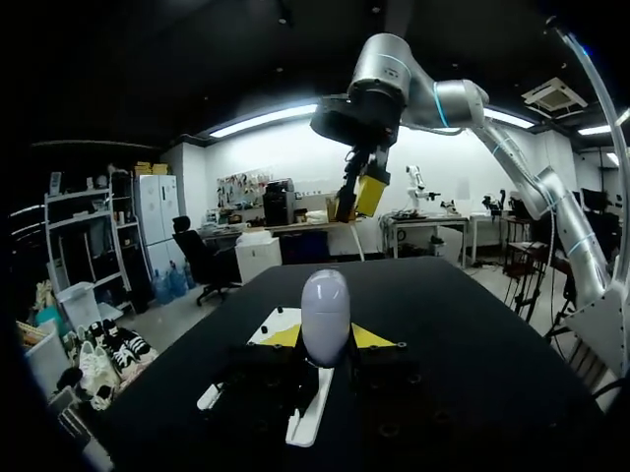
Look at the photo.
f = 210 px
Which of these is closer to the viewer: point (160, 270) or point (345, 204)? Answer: point (345, 204)
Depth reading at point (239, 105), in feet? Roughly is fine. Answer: around 8 feet
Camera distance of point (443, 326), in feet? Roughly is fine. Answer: around 1 foot
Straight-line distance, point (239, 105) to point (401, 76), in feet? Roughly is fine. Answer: around 11 feet
